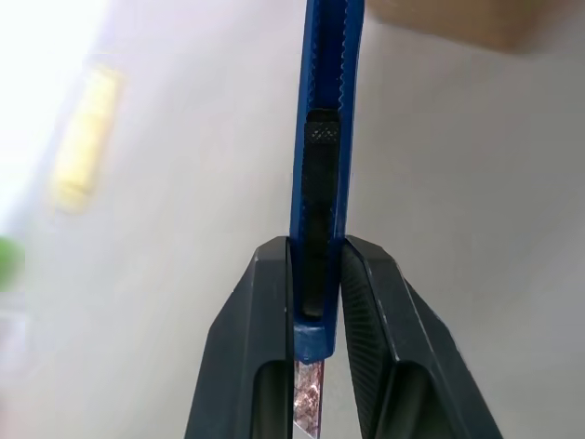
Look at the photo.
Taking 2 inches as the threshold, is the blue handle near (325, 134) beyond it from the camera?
Yes
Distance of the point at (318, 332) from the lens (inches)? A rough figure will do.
4
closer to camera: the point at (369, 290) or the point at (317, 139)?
point at (369, 290)
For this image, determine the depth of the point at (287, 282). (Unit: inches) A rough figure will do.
3
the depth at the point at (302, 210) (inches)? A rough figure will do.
4
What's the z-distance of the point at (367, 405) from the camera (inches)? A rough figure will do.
3
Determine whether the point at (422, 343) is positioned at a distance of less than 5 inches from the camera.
Yes
